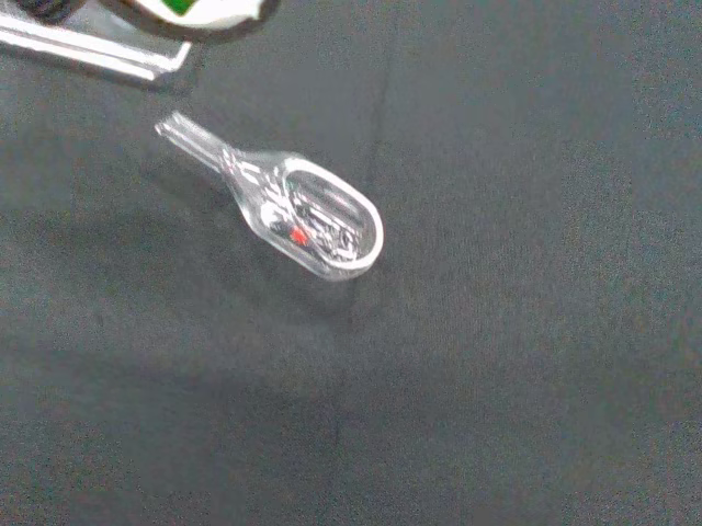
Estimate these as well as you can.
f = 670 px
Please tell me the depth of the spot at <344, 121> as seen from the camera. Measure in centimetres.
Somewhere near 31.4 centimetres.

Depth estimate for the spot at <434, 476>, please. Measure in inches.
Around 9.2 inches.

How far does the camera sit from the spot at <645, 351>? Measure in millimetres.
275 millimetres or so.

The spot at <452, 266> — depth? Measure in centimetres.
Estimated at 28.1 centimetres.

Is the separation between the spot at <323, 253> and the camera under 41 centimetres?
yes

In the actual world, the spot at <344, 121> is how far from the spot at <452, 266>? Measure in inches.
approx 3.5 inches

